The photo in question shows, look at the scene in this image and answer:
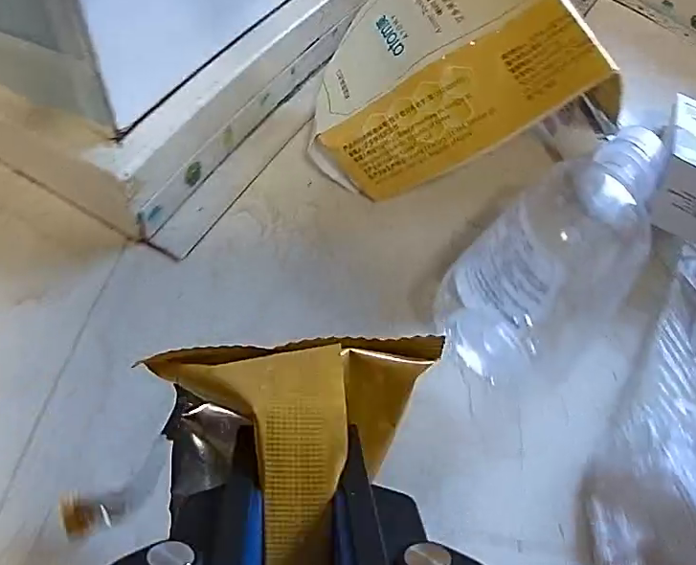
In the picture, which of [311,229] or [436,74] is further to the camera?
[311,229]

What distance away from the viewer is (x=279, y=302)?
0.22 m

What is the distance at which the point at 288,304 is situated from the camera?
0.711ft

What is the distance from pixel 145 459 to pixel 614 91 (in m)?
0.22

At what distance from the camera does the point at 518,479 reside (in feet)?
0.62

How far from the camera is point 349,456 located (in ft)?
0.35

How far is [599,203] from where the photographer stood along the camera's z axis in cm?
21.7

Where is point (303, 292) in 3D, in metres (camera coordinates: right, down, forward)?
(-0.016, 0.004, 0.220)

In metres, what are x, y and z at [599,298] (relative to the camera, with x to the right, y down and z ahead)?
(0.105, 0.006, 0.229)

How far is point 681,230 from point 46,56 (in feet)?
0.83

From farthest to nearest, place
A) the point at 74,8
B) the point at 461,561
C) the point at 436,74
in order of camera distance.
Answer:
1. the point at 436,74
2. the point at 74,8
3. the point at 461,561

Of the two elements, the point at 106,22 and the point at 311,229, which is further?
the point at 311,229

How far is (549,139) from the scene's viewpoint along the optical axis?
10.58 inches

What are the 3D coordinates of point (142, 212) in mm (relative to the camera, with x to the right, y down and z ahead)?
(-77, -27, 212)

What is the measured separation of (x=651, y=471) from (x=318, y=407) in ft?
0.46

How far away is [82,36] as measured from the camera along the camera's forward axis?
15.9 centimetres

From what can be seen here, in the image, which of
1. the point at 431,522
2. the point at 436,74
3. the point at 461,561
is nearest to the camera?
the point at 461,561

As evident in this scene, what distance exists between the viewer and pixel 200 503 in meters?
0.09

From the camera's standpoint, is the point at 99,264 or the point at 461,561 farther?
the point at 99,264

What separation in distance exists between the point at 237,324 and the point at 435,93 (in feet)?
0.36

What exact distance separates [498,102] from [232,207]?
11.3 centimetres

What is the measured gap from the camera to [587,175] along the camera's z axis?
21.5 centimetres

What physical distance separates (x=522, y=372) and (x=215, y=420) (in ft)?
0.44
